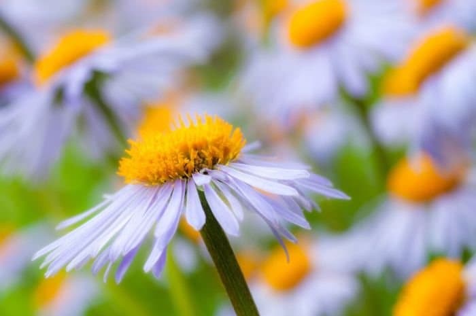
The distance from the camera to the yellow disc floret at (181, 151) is 16.5 cm.
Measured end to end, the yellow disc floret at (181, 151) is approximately 1.6 cm.
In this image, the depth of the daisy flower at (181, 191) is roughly 15.8 cm.
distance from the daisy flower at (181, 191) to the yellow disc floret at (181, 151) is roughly 0.8 cm
